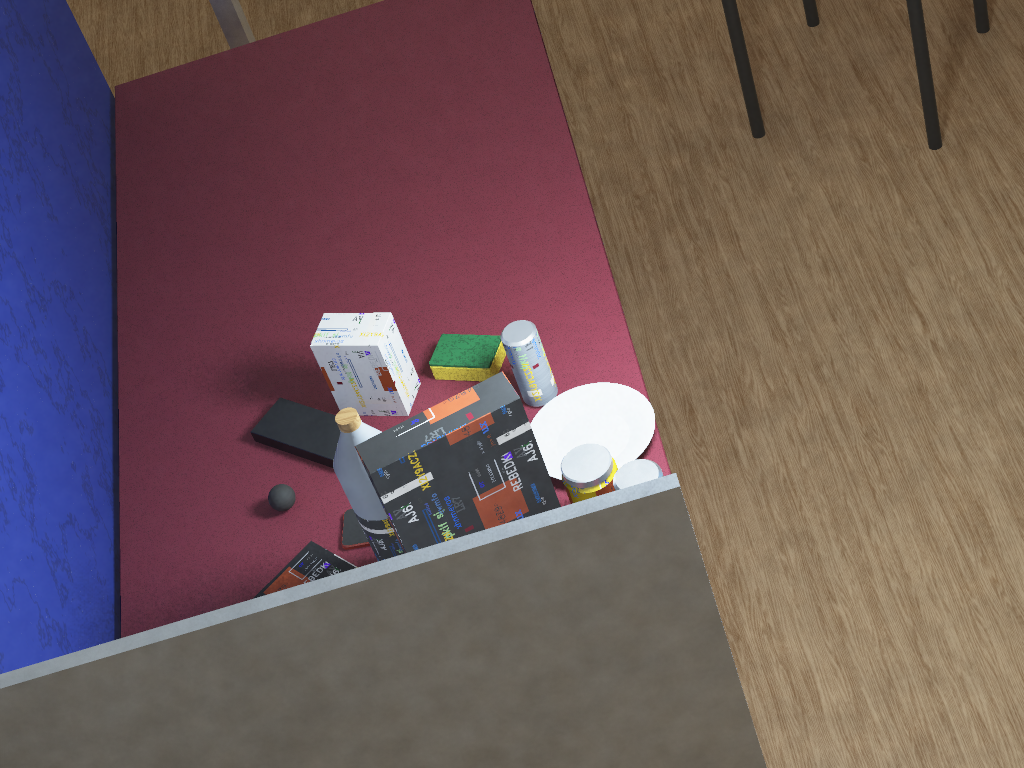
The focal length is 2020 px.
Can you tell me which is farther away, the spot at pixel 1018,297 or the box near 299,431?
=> the spot at pixel 1018,297
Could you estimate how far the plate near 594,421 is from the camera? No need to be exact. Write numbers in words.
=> two hundred eighty-nine centimetres
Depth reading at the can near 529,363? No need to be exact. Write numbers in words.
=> two hundred eighty-eight centimetres
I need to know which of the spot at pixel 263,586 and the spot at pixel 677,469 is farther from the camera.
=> the spot at pixel 677,469
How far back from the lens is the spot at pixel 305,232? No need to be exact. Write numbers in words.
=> three hundred thirty-eight centimetres
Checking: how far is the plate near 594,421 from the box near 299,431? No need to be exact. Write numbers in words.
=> forty-five centimetres
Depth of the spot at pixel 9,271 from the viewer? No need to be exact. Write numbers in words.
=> two hundred eighty-nine centimetres
